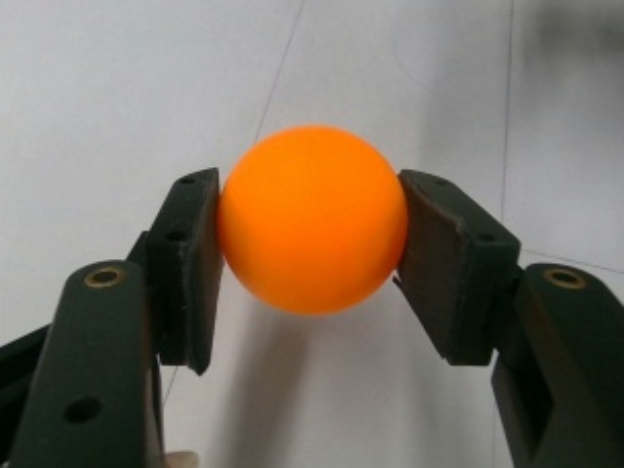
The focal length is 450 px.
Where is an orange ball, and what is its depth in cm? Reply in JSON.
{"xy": [312, 211], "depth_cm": 7.4}
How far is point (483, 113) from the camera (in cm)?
17.5
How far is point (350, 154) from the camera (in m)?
0.080
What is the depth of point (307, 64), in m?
0.186
